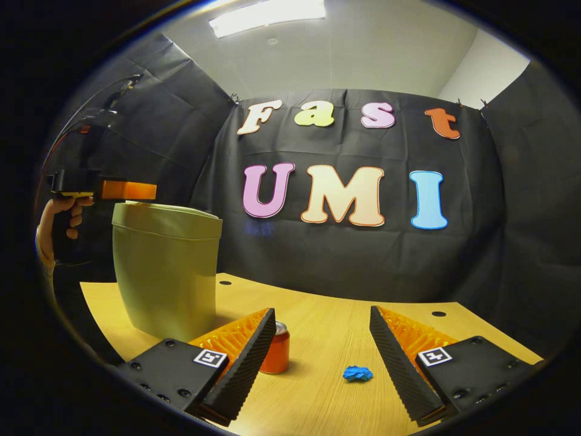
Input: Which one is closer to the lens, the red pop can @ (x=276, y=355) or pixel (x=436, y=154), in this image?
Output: red pop can @ (x=276, y=355)
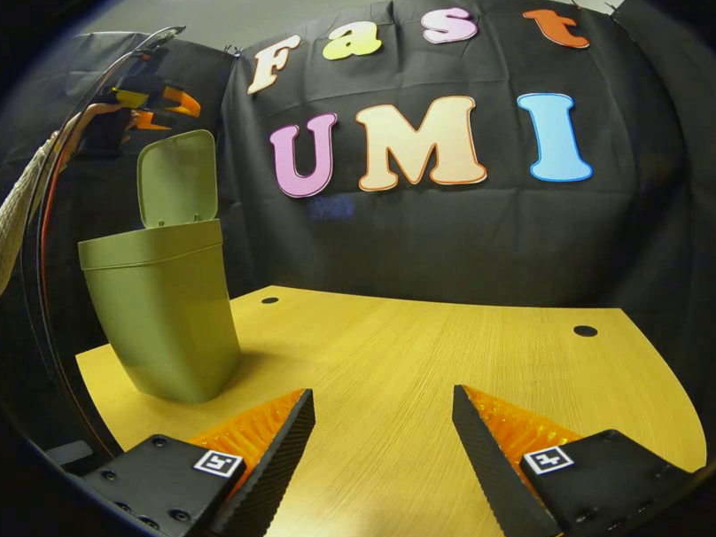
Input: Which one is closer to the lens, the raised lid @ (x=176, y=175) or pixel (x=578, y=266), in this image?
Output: raised lid @ (x=176, y=175)
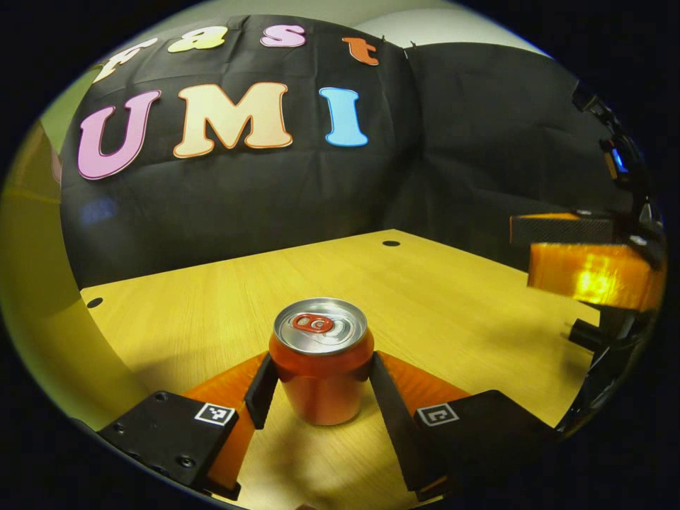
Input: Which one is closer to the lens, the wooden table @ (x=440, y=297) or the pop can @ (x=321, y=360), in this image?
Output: pop can
